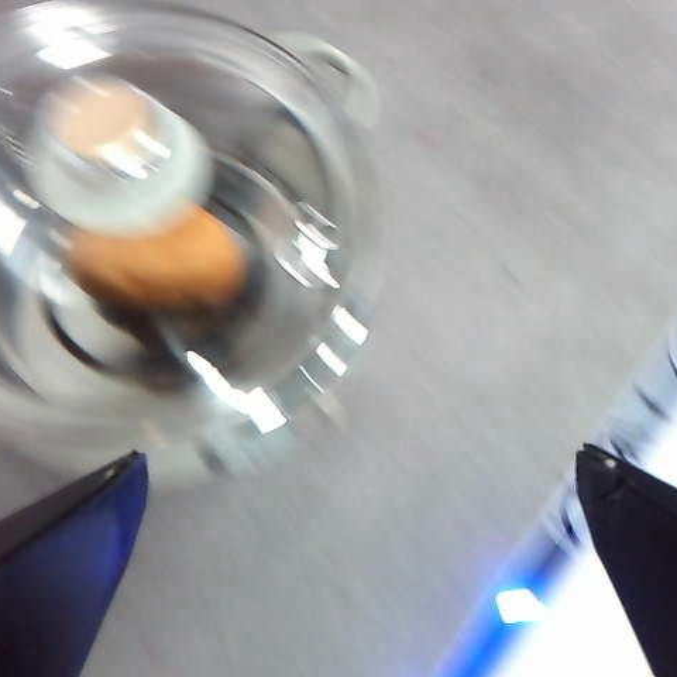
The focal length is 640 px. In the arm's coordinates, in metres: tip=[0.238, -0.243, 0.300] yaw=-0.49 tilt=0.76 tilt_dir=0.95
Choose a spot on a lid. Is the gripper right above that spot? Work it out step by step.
Lid: at (9, 344)
Going straight down, the gripper lands at: (309, 562)
Offset right in the image ≈ -0.154 m
Offset up in the image ≈ 0.096 m
Image right, in the arm's axes = (cos(yaw), sin(yaw)) = (cos(-0.49), sin(-0.49)) = (0.882, -0.471)
Image up, in the arm's axes = (-sin(yaw), cos(yaw)) = (0.471, 0.882)
Move = offset right × image right + offset up × image up = -0.154 × (0.882, -0.471) + 0.096 × (0.471, 0.882) = (-0.091, 0.157) m
Target = tip + move = (0.238, -0.243) + (-0.091, 0.157) = (0.147, -0.086) m
Length of the move = √((-0.091)² + 0.157²) = 0.181 m
Lined up (within 0.02 m)? 0.181 ≥ 0.02, so no
